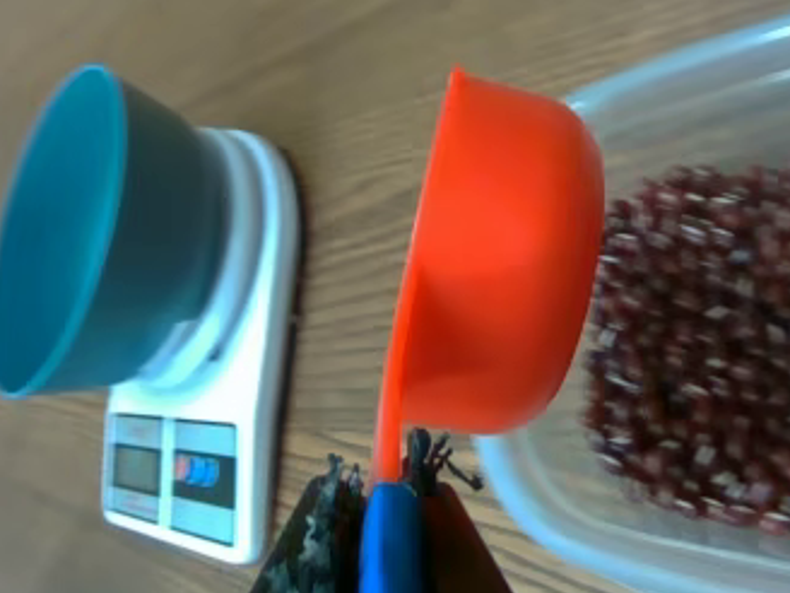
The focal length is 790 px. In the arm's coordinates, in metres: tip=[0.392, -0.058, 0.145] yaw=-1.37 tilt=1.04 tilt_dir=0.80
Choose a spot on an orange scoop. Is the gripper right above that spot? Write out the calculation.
Orange scoop: pixel (490, 365)
Where the gripper would land: (768, 528)
Gap right in the image ≈ 0.000 m
Gap up in the image ≈ 0.021 m
Image right, in the arm's axes = (cos(yaw), sin(yaw)) = (cos(-1.37), sin(-1.37)) = (0.199, -0.980)
Image up, in the arm's axes = (-sin(yaw), cos(yaw)) = (0.980, 0.199)
Move = gap right × image right + gap up × image up = 0.000 × (0.199, -0.980) + 0.021 × (0.980, 0.199) = (0.021, 0.004) m
Goal = tip + move = (0.392, -0.058) + (0.021, 0.004) = (0.413, -0.054) m
Distance to move = √(0.021² + 0.004²) = 0.021 m
Lined up (within 0.02 m)? 0.021 ≥ 0.02, so no
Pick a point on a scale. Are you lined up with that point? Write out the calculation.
Scale: pixel (189, 449)
Where the gripper would land: (768, 528)
Gap right in the image ≈ -0.292 m
Gap up in the image ≈ 0.037 m
Image right, in the arm's axes = (cos(yaw), sin(yaw)) = (cos(-1.37), sin(-1.37)) = (0.199, -0.980)
Image up, in the arm's axes = (-sin(yaw), cos(yaw)) = (0.980, 0.199)
Move = gap right × image right + gap up × image up = -0.292 × (0.199, -0.980) + 0.037 × (0.980, 0.199) = (-0.022, 0.294) m
Goal = tip + move = (0.392, -0.058) + (-0.022, 0.294) = (0.370, 0.236) m
Distance to move = √((-0.022)² + 0.294²) = 0.295 m
Lined up (within 0.02 m)? 0.295 ≥ 0.02, so no
